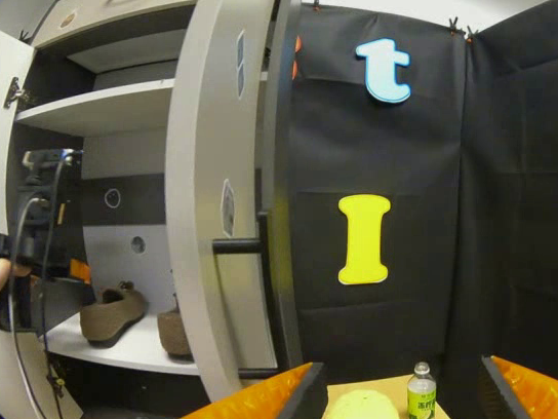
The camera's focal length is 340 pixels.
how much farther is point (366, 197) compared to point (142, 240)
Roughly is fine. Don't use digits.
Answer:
twelve inches
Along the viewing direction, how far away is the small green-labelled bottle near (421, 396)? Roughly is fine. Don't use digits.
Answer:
twenty-two inches
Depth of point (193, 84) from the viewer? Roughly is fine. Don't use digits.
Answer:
six inches
